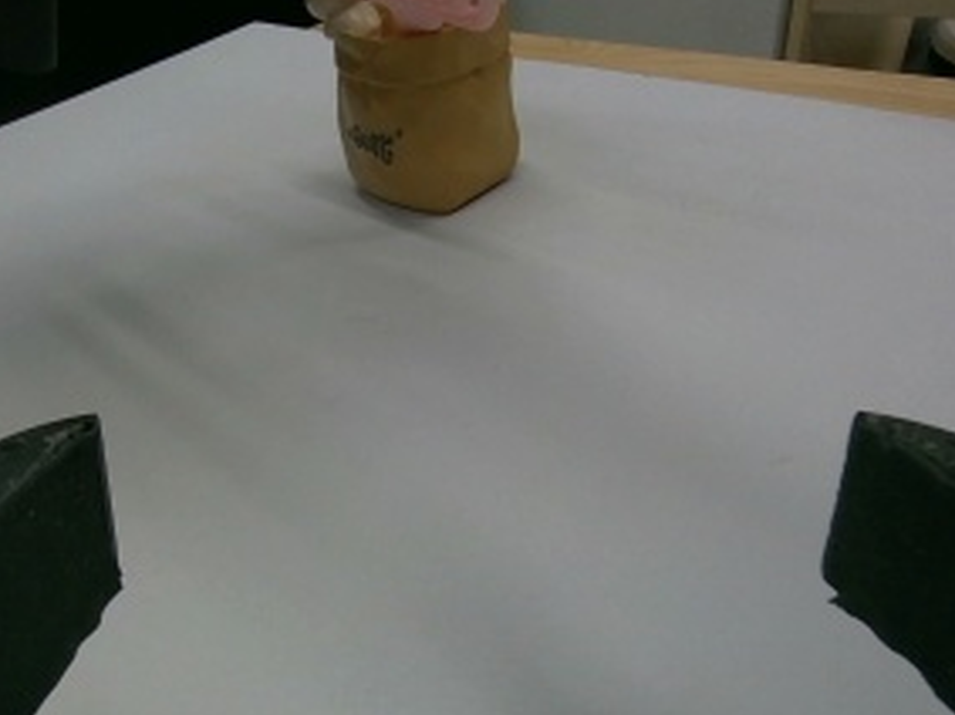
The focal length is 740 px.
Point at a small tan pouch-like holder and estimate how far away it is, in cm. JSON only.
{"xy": [430, 116], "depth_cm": 30.1}
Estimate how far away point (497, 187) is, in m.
0.341
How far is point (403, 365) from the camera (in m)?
0.252
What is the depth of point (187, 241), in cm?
35.6
